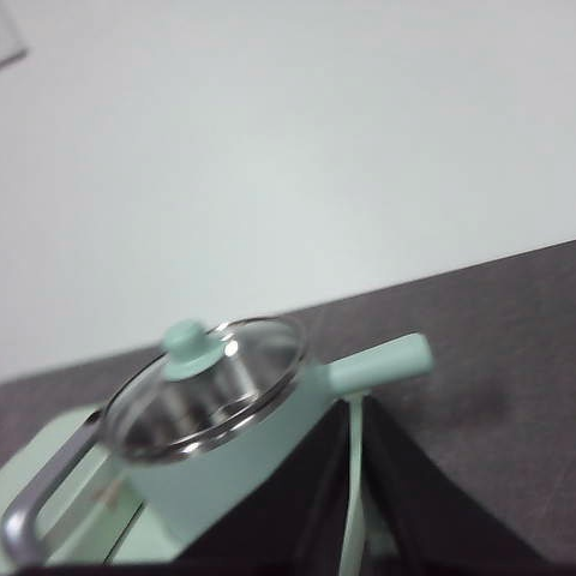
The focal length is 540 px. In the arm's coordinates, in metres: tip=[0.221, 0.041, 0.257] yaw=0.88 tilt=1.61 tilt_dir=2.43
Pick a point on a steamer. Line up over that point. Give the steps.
Steamer: at (241, 461)
Where the gripper would land: below the picture
Error right in the picture: about -0.117 m
Error up in the picture: about 0.178 m
Picture right, in the arm's axes = (cos(yaw), sin(yaw)) = (cos(0.88), sin(0.88)) = (0.637, 0.771)
Picture up, in the arm's axes = (-sin(yaw), cos(yaw)) = (-0.771, 0.637)
Move = error right * picture right + error up * picture up = -0.117 * (0.637, 0.771) + 0.178 * (-0.771, 0.637) = (-0.212, 0.023) m
Target = tip + move = (0.221, 0.041) + (-0.212, 0.023) = (0.009, 0.064) m
Distance to move = sqrt((-0.212)^2 + 0.023^2) = 0.213 m
Already lined up (within 0.02 m)? 0.213 >= 0.02, so no
